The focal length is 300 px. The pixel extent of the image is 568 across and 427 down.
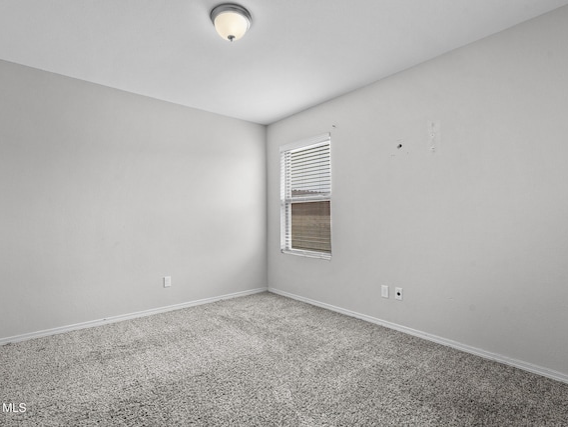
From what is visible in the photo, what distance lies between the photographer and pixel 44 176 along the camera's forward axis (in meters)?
2.85

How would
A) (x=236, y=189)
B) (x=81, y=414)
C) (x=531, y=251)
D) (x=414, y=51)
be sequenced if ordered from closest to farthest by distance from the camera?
(x=81, y=414), (x=531, y=251), (x=414, y=51), (x=236, y=189)

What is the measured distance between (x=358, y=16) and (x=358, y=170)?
156 centimetres

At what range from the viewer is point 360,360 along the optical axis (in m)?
2.38

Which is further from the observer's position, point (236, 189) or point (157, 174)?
point (236, 189)

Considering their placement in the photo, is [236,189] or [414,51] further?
[236,189]

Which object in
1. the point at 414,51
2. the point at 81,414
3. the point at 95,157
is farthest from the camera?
the point at 95,157

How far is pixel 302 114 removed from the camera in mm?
4058

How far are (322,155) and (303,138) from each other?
38cm

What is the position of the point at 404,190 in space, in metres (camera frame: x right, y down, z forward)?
(1.17, -0.22, 2.98)

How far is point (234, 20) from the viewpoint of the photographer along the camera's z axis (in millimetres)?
2062

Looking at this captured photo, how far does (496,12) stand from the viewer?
2.15m

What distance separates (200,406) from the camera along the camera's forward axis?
1.78m

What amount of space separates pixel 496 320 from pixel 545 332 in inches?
11.2

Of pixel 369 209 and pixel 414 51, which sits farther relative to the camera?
pixel 369 209

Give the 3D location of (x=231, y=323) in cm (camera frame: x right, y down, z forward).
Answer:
(-56, 116, 320)

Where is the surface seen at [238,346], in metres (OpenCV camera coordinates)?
(-0.40, 1.15, 2.63)

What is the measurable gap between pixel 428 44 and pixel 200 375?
3.14 metres

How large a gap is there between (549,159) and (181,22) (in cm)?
278

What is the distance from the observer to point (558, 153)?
2.12 m

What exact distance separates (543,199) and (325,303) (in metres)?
2.37

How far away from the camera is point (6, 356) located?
7.86 ft

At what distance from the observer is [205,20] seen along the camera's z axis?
2181 millimetres
